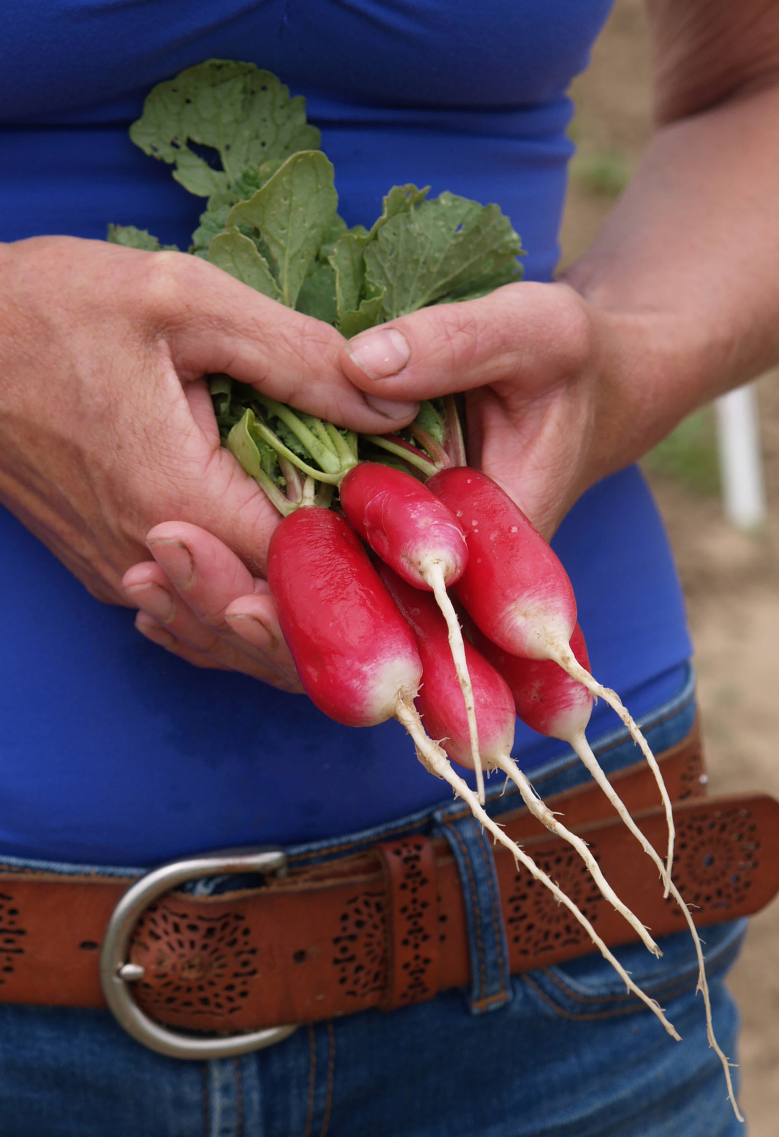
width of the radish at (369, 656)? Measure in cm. 3.1 centimeters
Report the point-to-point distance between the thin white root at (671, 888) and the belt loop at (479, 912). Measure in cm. 6.3 centimeters
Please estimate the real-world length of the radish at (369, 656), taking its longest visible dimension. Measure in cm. 16.5 centimeters
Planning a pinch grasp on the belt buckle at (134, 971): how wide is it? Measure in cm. 5.5 centimeters
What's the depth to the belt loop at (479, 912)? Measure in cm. 44.2 centimeters
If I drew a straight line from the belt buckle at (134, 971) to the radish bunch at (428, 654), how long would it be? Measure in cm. 11.9 centimeters
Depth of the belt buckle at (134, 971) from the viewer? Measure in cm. 41.6 centimeters
